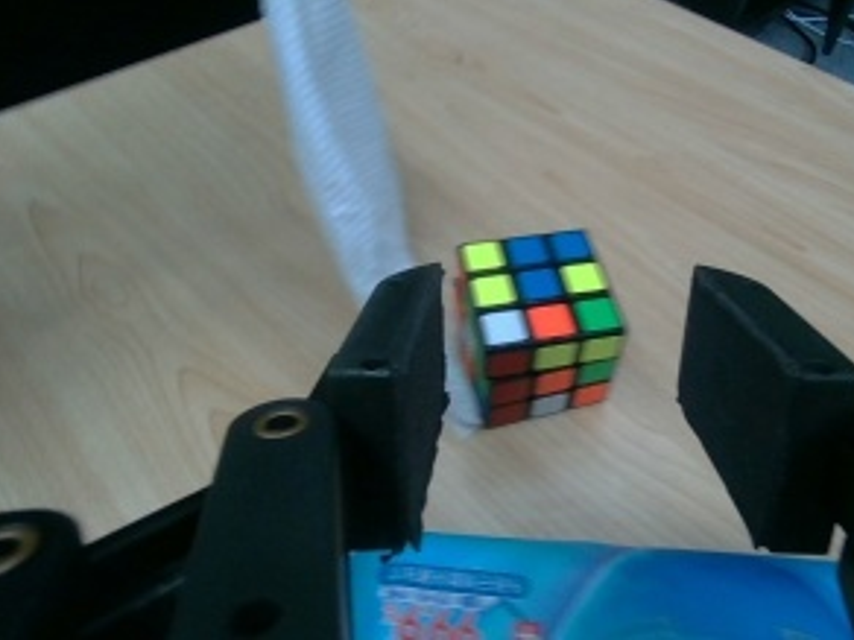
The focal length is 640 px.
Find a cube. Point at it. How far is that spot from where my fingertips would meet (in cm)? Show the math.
Where the fingertips would meet: pixel (552, 325), depth: about 11.2 cm
Cube: pixel (542, 331), depth: about 23.6 cm
Forward = object depth - fingertip depth = 23.6 - 11.2 = 12.4 cm
Right of the fingertips: about 0.6 cm
Down from the fingertips: about 0.9 cm
Straight-line distance = sqrt(forward^2 + right^2 + down^2) = sqrt(12.4^2 + 0.6^2 + 0.9^2) = 12.4 cm
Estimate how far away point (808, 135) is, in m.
0.42
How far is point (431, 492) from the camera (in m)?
0.25
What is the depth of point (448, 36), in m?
0.48
